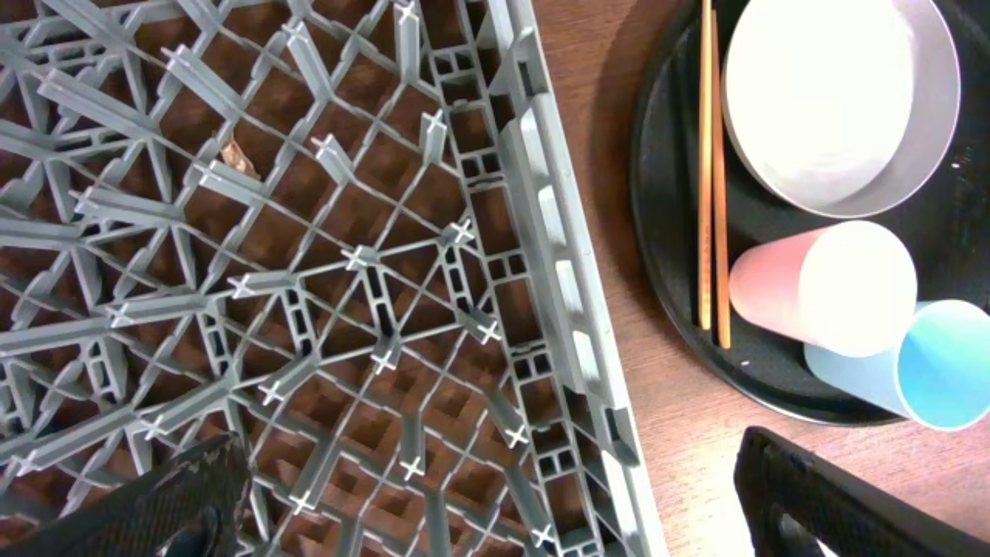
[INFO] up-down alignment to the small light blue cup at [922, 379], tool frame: down by 12 centimetres
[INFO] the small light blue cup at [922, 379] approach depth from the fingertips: 19 centimetres
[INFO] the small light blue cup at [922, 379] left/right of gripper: right
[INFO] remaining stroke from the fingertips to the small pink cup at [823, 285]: 18 centimetres
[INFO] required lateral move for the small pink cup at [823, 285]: right
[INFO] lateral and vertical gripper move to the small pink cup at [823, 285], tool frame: right by 19 centimetres, down by 6 centimetres
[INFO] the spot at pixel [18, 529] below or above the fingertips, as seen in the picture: below
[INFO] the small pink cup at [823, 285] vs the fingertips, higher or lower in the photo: higher
